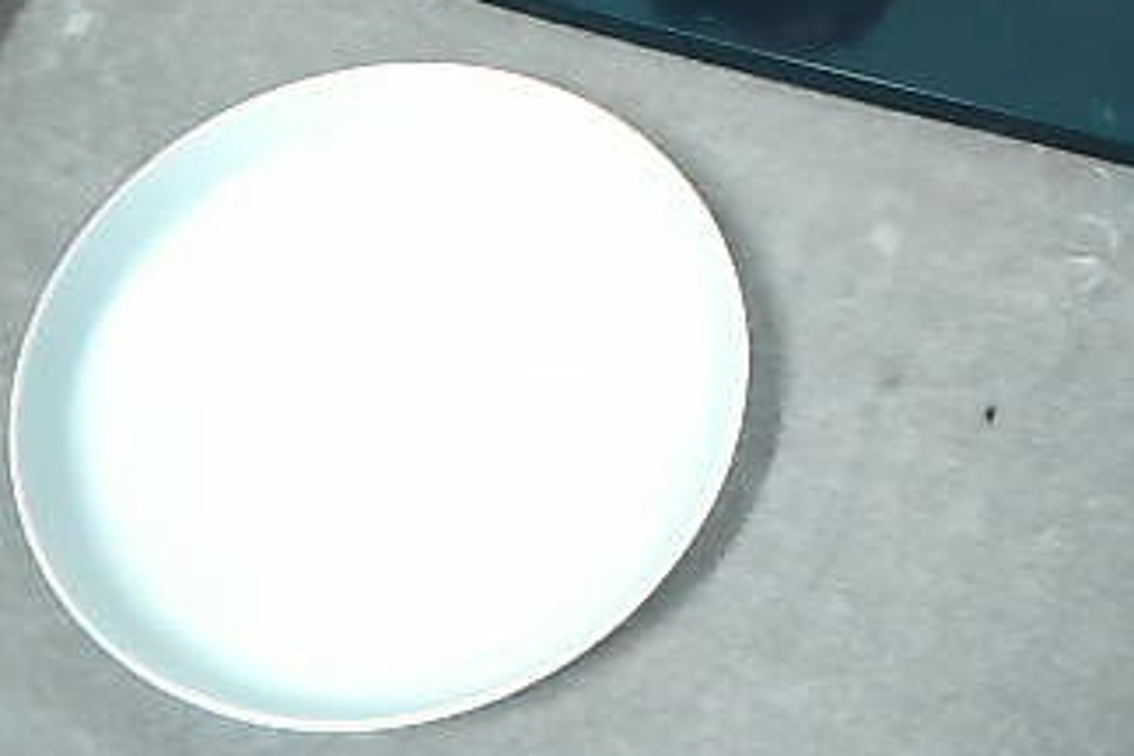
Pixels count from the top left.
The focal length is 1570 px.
Would the plate at x=376, y=418 go between two walls 27 cm apart? yep
